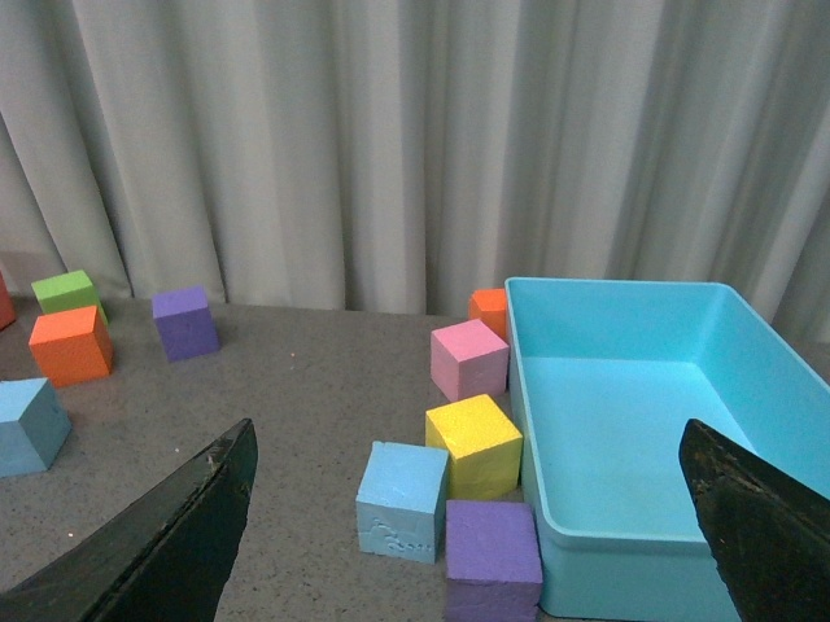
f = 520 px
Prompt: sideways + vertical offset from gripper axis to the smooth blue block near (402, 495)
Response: Left by 1.8cm, then down by 22.5cm.

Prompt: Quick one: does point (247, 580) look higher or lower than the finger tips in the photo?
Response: Lower.

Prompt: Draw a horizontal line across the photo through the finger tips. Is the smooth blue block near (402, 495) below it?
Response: Yes.

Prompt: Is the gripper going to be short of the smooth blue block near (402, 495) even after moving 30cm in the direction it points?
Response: No.

